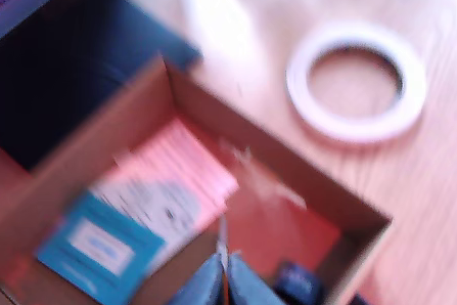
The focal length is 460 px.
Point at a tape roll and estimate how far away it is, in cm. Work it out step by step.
Location: (398, 119)
Edges: (287, 83), (425, 83)
Apparent size = 425 - 287 = 138 px
Real size ≈ 11.6 cm
Depth = focal length × real size / apparent size = 460 × 11.6 / 138 = 38.7 cm
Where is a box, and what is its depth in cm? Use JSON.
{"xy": [288, 213], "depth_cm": 35.9}
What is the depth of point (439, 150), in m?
0.377
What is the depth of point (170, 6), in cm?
45.2
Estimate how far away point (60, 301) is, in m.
0.339
